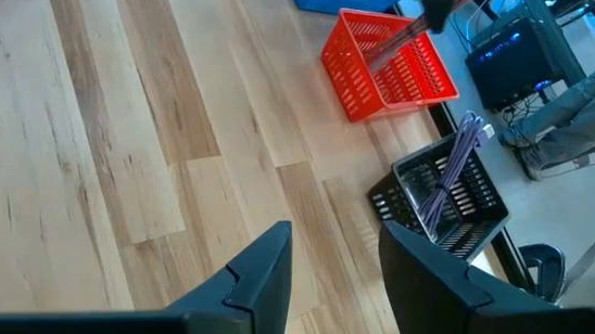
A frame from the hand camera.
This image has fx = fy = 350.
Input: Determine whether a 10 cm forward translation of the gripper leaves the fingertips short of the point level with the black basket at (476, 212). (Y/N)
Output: Y.
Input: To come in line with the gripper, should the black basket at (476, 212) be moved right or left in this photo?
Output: Left.
